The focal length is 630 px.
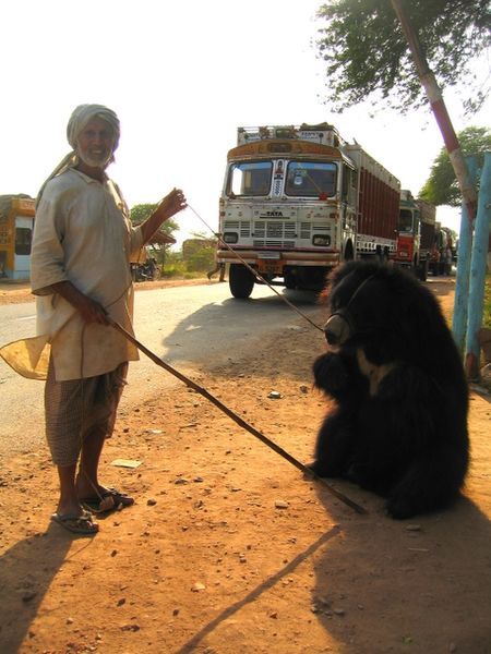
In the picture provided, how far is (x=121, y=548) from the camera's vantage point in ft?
9.00

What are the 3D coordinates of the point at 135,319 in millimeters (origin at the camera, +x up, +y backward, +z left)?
(116, -10203, 1790)

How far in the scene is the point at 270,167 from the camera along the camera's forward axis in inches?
484

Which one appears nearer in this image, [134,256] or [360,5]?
[134,256]

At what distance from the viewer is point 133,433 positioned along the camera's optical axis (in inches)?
176

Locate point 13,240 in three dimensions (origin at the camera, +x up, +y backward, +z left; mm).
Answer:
(3028, -21828, 8095)

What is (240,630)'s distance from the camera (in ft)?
7.12

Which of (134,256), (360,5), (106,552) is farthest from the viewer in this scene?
(360,5)

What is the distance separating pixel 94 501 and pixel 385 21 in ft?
31.5

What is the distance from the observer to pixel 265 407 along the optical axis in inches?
207

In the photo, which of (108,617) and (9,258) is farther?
(9,258)

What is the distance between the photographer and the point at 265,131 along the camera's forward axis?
501 inches

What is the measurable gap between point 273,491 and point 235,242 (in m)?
9.58

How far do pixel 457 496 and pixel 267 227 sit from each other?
31.1 feet

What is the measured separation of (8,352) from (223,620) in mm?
1481

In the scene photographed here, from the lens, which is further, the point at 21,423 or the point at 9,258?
the point at 9,258

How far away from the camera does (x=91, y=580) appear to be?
248 cm

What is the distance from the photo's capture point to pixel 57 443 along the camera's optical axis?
2.84 m

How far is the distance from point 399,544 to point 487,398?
11.2 feet

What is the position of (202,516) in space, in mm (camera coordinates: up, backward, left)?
(-934, -3084, 213)

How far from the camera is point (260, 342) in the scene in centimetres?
837

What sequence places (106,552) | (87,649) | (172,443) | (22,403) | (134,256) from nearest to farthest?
(87,649)
(106,552)
(134,256)
(172,443)
(22,403)

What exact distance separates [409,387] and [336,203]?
9.40 metres
